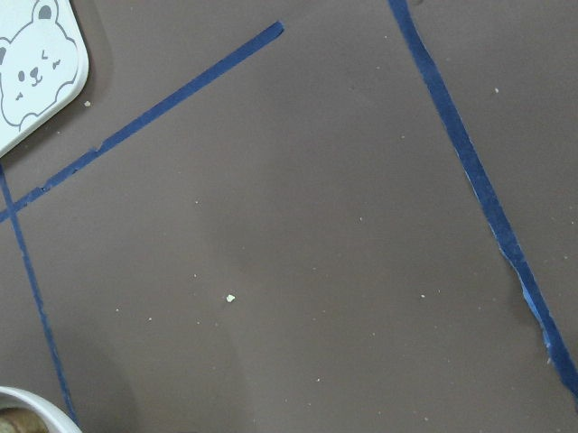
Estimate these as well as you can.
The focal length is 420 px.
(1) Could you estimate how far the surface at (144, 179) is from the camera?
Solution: 34.3 cm.
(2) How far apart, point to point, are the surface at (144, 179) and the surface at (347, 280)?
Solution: 18.6 cm.
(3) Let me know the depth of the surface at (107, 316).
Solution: 36.5 cm.
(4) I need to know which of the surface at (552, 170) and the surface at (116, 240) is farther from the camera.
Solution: The surface at (116, 240).
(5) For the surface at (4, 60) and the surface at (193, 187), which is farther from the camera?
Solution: The surface at (4, 60).
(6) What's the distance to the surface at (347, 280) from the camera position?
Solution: 27.6 cm.
